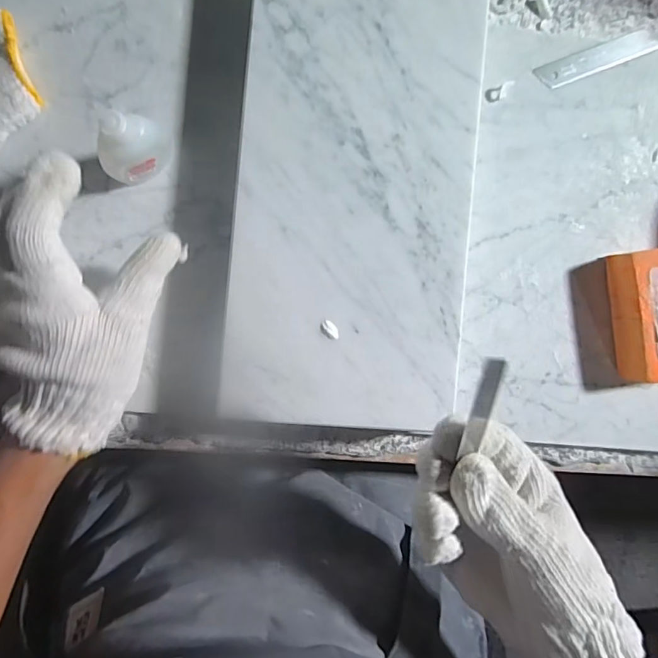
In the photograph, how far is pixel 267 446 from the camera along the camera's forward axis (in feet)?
1.143

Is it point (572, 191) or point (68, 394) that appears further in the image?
point (572, 191)

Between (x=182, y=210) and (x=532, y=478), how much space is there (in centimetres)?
27.1

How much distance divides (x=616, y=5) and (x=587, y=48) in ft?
0.159

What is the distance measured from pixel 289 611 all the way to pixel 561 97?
39.8 centimetres

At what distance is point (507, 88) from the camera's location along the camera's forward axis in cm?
34.2

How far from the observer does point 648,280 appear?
33.7 cm

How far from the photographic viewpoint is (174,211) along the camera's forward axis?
1.031 feet

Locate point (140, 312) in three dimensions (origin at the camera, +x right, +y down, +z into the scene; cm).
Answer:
(-10.8, -1.0, 25.8)

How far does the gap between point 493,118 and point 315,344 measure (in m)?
0.217

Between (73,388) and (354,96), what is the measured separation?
0.787 ft

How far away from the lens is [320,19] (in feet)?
0.924

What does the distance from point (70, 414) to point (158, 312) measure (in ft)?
0.298

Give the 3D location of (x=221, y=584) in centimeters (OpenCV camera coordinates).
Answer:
(-6.8, 15.7, 29.6)

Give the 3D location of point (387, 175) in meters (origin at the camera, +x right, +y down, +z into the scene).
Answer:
(0.037, -0.098, 0.294)

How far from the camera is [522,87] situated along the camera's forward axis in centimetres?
34.4

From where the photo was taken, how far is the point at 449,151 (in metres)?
0.300

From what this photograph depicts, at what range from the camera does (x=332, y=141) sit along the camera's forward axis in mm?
288

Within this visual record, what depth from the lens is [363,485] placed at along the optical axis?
409mm

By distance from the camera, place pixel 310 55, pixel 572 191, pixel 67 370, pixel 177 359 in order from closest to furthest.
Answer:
pixel 67 370 < pixel 310 55 < pixel 177 359 < pixel 572 191

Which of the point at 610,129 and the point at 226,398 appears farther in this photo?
the point at 610,129

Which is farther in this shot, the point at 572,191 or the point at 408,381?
the point at 572,191

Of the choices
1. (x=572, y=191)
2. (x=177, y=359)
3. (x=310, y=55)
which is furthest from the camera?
(x=572, y=191)
